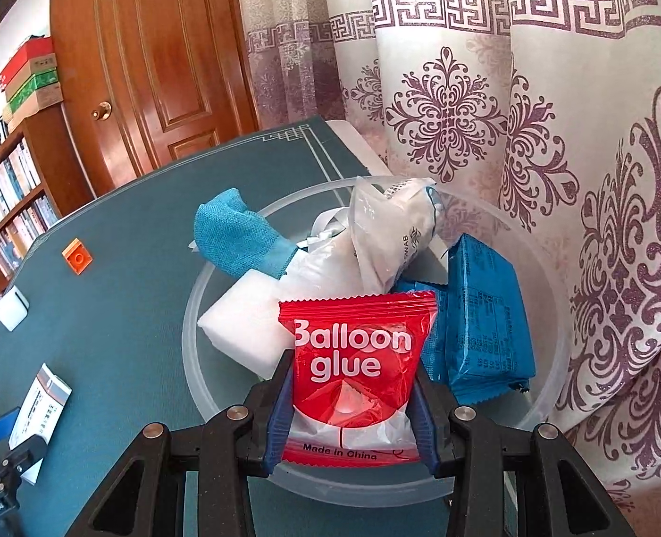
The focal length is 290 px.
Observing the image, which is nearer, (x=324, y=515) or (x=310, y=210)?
(x=324, y=515)

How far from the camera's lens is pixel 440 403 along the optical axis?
0.256 ft

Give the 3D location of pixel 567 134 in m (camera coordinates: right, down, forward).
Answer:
(0.130, -0.078, 0.109)

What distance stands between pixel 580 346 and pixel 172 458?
0.536 ft

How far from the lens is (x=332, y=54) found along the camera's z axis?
481 millimetres

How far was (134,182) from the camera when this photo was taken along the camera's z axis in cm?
46.6

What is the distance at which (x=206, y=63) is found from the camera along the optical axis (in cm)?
72.8

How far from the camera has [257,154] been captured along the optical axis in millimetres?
411

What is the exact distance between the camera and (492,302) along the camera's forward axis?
123 mm

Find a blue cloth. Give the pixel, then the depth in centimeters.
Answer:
(236,240), 15.8 centimeters

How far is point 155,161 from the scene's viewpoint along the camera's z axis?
2.914 ft

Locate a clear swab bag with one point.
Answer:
[391, 236]

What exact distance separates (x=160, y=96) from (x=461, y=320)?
3.612 feet

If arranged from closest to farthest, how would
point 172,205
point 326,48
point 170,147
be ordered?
point 172,205
point 326,48
point 170,147

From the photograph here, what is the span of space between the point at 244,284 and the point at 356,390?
0.083 metres

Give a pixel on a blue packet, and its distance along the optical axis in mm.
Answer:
(486, 321), 115 mm

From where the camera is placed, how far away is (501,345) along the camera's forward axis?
0.349ft

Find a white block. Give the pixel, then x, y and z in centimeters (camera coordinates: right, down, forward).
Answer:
[245,330], at (-4.0, 2.8, 12.9)

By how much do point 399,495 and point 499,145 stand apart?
0.985 ft

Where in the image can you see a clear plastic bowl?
[193,321]

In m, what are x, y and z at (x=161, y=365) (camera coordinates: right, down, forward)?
(-0.120, 0.066, 0.172)

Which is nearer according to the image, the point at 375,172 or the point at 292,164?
the point at 375,172
